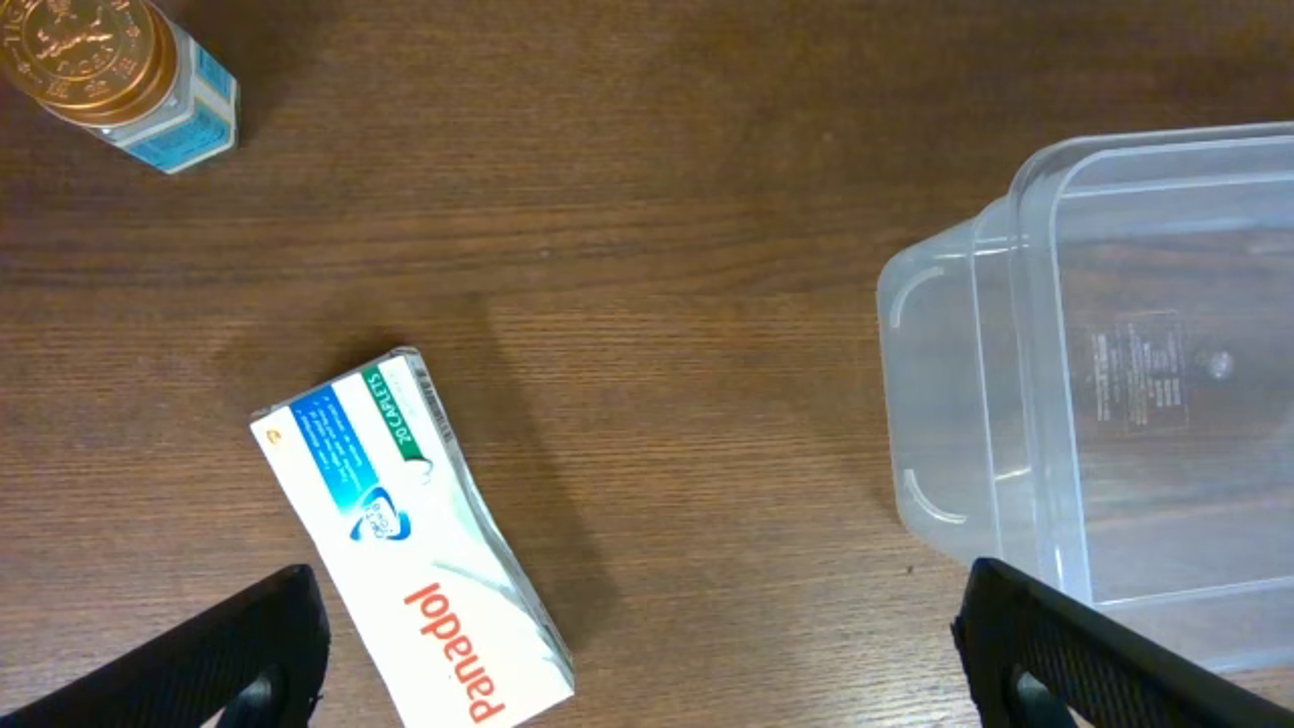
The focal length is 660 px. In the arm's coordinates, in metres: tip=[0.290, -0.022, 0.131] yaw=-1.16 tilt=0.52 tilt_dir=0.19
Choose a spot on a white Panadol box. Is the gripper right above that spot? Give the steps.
White Panadol box: at (356, 441)
Going straight down, the gripper lands at: (598, 479)
Gap right in the picture: about -0.073 m
Gap up in the picture: about 0.016 m
Picture right, in the arm's axes = (cos(yaw), sin(yaw)) = (cos(-1.16), sin(-1.16)) = (0.399, -0.917)
Picture up, in the arm's axes = (-sin(yaw), cos(yaw)) = (0.917, 0.399)
Move = gap right * picture right + gap up * picture up = -0.073 * (0.399, -0.917) + 0.016 * (0.917, 0.399) = (-0.014, 0.073) m
Target = tip + move = (0.290, -0.022) + (-0.014, 0.073) = (0.276, 0.051) m
Length of the move = sqrt((-0.014)^2 + 0.073^2) = 0.074 m
Lined up (within 0.02 m)? 0.074 >= 0.02, so no
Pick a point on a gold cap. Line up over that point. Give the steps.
Gold cap: at (87, 59)
Going straight down, the gripper lands at: (598, 479)
Gap right in the picture: about -0.137 m
Gap up in the picture: about 0.116 m
Picture right, in the arm's axes = (cos(yaw), sin(yaw)) = (cos(-1.16), sin(-1.16)) = (0.399, -0.917)
Picture up, in the arm's axes = (-sin(yaw), cos(yaw)) = (0.917, 0.399)
Move = gap right * picture right + gap up * picture up = -0.137 * (0.399, -0.917) + 0.116 * (0.917, 0.399) = (0.052, 0.172) m
Target = tip + move = (0.290, -0.022) + (0.052, 0.172) = (0.342, 0.150) m
Length of the move = sqrt(0.052^2 + 0.172^2) = 0.180 m
Lined up to begin with (within 0.02 m)? 0.180 >= 0.02, so no
